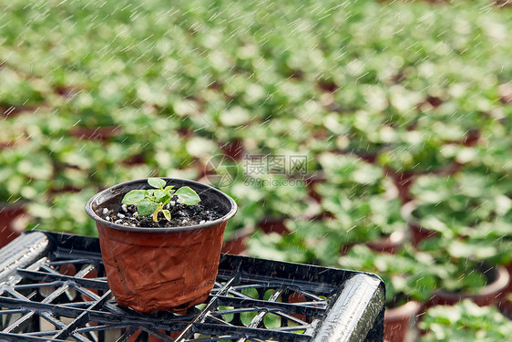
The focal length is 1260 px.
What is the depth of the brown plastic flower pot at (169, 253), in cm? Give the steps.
Endpoints: (84, 209), (237, 209)
Actual size ~ 12.1 cm
Size in pixels = 237 - 84 = 153 px
Depth = focal length * actual size / size in pixels = 1260 * 12.1 / 153 = 99.6 cm
